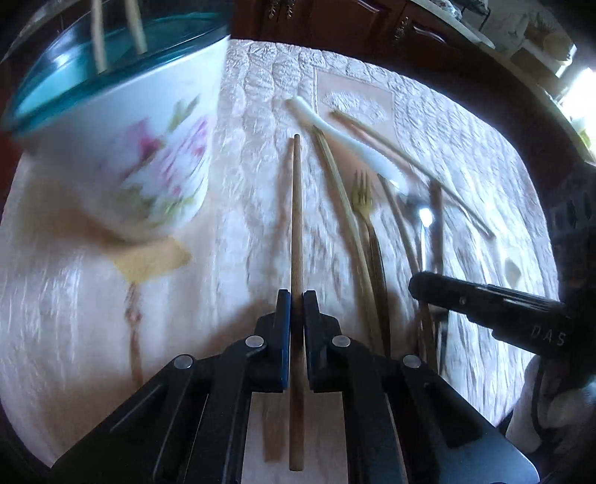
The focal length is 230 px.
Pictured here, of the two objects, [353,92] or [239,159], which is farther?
[353,92]

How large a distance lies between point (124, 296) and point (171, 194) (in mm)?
73

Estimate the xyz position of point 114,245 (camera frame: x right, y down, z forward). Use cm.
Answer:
(-12.2, 0.1, 12.1)

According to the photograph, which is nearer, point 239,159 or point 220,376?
point 220,376

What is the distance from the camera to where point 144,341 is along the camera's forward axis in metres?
0.104

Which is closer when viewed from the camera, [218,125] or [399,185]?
[218,125]

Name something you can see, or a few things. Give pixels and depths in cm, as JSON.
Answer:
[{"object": "fork", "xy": [363, 200], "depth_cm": 18.0}, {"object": "quilted tablecloth", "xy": [253, 156], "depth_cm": 17.5}, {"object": "brown chopstick", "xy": [297, 208], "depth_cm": 16.2}, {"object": "flowered cup", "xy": [148, 156], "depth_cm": 7.0}]

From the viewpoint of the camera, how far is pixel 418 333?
14.4cm

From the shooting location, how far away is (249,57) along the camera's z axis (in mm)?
181

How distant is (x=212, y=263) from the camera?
0.135 meters

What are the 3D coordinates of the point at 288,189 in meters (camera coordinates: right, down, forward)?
(-0.005, -0.041, 0.168)

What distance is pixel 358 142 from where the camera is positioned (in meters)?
0.206

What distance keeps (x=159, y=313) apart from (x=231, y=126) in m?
0.161

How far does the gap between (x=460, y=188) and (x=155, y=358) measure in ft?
1.119

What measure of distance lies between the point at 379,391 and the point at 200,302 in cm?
10.6

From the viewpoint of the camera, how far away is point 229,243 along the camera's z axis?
0.466ft

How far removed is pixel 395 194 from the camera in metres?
0.194

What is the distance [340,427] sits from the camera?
0.348 ft
